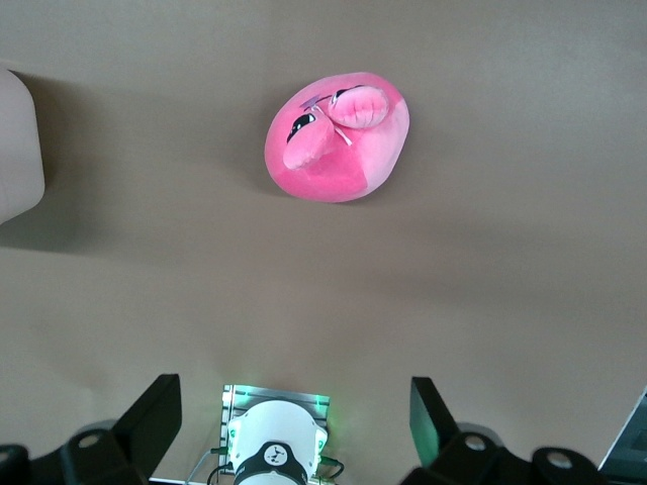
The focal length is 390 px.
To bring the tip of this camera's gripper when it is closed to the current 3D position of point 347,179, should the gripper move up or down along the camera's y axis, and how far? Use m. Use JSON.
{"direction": "up", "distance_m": 0.132}

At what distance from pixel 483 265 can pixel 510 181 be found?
5.45 inches

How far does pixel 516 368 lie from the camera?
2.304 feet

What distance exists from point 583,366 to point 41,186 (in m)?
0.937

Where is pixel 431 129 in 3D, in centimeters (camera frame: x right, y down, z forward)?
(14.9, -16.3, 55.5)

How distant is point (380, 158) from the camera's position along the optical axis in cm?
43.8

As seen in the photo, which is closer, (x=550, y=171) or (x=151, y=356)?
(x=550, y=171)

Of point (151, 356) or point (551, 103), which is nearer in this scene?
point (551, 103)

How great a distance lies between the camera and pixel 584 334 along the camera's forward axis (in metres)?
0.678

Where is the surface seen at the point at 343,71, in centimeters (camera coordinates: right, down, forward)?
(2.3, -23.4, 52.8)

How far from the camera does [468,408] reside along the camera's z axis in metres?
0.735

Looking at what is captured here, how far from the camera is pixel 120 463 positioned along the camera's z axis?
10.2cm

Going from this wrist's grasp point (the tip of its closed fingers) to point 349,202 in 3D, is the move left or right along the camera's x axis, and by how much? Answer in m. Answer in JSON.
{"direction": "right", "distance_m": 0.046}

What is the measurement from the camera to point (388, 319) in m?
0.665

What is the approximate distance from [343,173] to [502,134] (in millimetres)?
277

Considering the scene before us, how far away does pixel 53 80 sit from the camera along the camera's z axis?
1.731ft

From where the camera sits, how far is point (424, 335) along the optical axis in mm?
677

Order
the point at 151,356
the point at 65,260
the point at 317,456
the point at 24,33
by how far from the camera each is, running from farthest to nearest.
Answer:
the point at 317,456
the point at 151,356
the point at 65,260
the point at 24,33

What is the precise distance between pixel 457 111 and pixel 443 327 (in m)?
0.353

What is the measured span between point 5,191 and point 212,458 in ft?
1.973

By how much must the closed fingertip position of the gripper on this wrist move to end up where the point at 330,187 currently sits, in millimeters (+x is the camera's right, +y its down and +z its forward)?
(15, -125, 290)

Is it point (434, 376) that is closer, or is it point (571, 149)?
point (571, 149)

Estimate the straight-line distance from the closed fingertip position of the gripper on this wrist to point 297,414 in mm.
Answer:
594

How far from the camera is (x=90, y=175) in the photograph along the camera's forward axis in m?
0.575

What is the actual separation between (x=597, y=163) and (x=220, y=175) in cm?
55.7

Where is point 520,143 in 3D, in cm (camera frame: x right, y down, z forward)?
(28.1, -14.5, 56.2)

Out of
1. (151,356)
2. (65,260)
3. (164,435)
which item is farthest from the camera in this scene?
(151,356)
